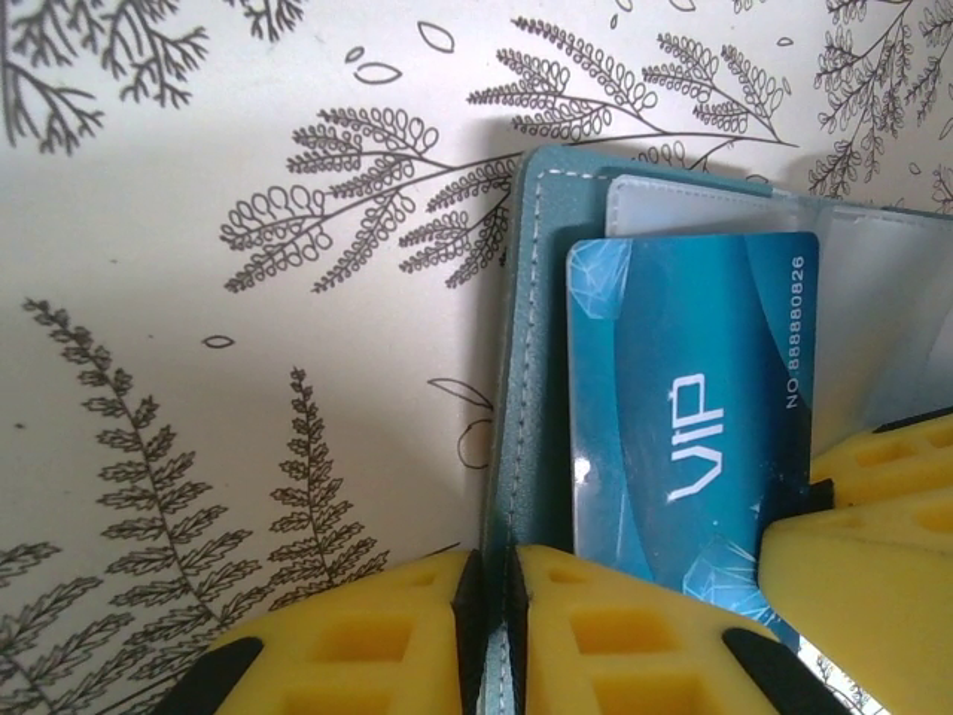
- If the photo were rotated 90 degrees counterclockwise, would the blue credit card at x=693, y=326 appear above or below the wallet at x=885, y=291?
- Below
- If the picture were rotated 90 degrees clockwise, would the wallet at x=885, y=291 appear above or below the blue credit card at x=693, y=326?
- Below
